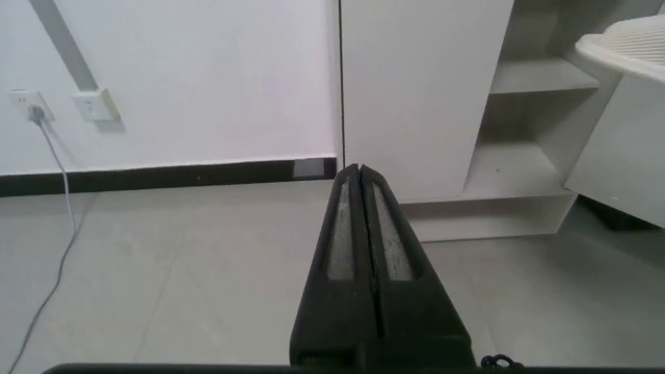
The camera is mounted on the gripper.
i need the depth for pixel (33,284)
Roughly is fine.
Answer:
66 centimetres
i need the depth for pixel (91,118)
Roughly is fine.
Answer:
71 centimetres
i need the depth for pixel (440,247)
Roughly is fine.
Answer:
69 centimetres
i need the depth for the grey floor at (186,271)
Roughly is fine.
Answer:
66 centimetres
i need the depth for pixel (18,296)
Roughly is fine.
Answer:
64 centimetres
